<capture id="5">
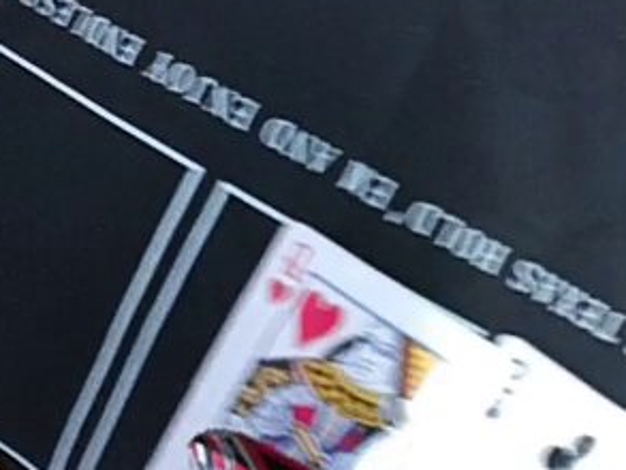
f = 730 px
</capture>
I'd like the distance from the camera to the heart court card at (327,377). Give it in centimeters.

approximately 17 cm

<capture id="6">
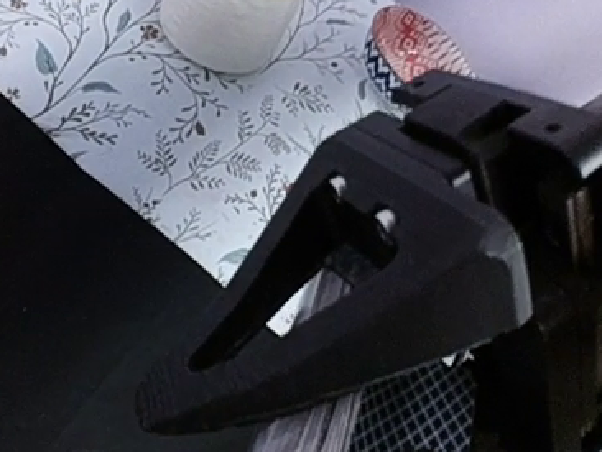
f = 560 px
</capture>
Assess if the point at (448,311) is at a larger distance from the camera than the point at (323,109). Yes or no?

no

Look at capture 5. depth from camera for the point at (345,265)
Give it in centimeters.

approximately 17 cm

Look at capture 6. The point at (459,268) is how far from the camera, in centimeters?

approximately 8 cm

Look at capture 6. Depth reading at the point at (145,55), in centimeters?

approximately 40 cm

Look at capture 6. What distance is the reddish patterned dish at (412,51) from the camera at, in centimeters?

approximately 53 cm

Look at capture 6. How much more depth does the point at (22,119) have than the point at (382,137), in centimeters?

approximately 20 cm

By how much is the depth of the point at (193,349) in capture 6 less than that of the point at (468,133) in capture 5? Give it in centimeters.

5 cm

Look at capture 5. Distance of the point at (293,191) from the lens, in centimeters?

approximately 17 cm

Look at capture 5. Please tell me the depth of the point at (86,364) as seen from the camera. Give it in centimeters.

approximately 18 cm

